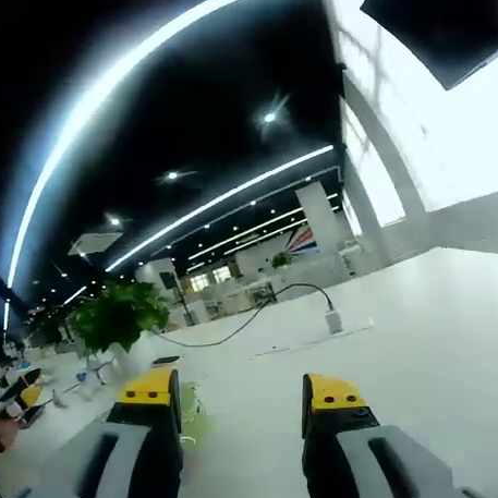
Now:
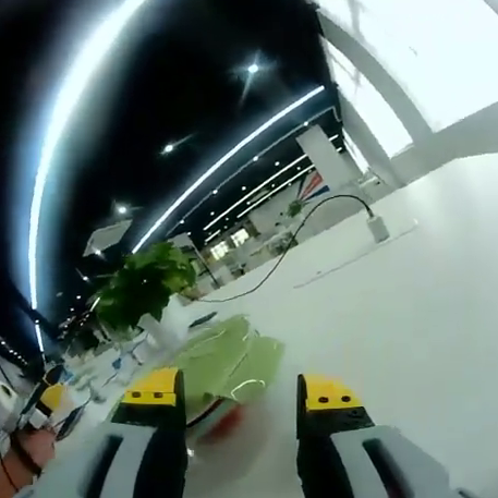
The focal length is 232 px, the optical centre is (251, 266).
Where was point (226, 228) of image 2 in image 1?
[210, 262]
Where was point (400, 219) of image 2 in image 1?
[360, 311]
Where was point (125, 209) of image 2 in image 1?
[118, 222]
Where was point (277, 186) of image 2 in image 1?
[268, 233]
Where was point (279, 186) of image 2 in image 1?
[270, 233]
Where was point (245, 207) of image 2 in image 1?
[233, 246]
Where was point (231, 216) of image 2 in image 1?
[218, 252]
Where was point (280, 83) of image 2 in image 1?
[292, 135]
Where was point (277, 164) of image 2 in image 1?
[272, 211]
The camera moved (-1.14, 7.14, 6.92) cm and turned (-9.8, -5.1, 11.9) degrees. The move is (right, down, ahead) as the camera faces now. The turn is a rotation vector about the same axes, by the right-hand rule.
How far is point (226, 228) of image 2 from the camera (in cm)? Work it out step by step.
Same point in image 1: (210, 262)
Lens distortion: small
Without the rotation = (210, 262) rotated by (9.8, 5.1, -11.9) degrees = (226, 229)
Parallax in y = 229 - 228 = 1 px, too small to triangulate
Depth by eye ≈ 553.6 cm
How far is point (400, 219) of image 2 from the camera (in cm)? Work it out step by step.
Same point in image 1: (360, 311)
Lens distortion: too large to triangulate
Depth by eye ≈ 45.7 cm
